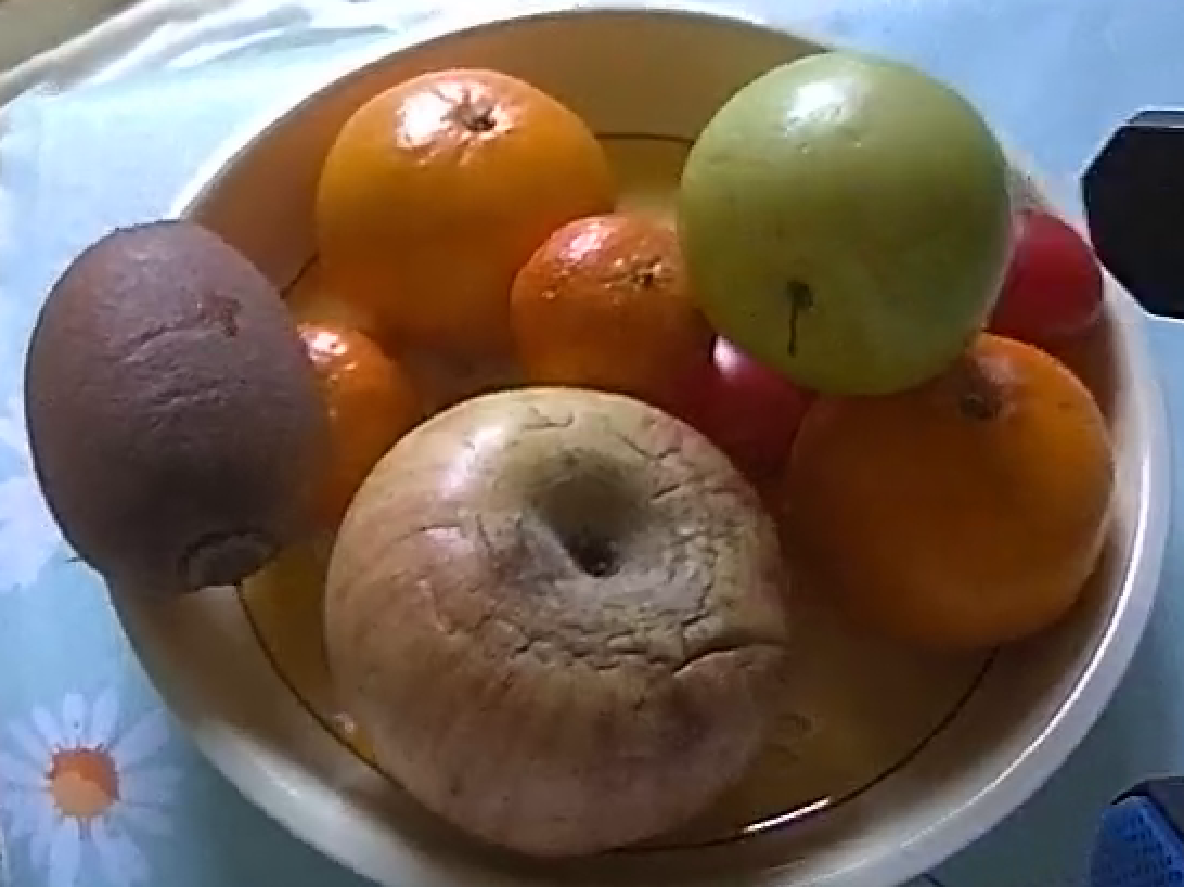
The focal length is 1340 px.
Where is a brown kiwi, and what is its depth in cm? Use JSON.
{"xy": [172, 374], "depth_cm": 19.9}
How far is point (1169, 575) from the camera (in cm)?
24.9
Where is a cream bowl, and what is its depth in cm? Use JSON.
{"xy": [896, 749], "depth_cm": 22.3}
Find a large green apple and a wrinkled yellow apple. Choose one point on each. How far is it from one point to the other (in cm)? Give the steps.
Large green apple: at (844, 222), depth ≈ 19.0 cm
Wrinkled yellow apple: at (558, 623), depth ≈ 17.5 cm
Offset in the image plane ≈ 6.9 cm
Depth offset = 19.0 − 17.5 = 1.5 cm
Total distance = √(offset in the image plane² + depth offset²) = √(6.9² + 1.5²) = 7.1 cm
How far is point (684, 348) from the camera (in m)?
0.22
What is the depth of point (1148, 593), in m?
0.21
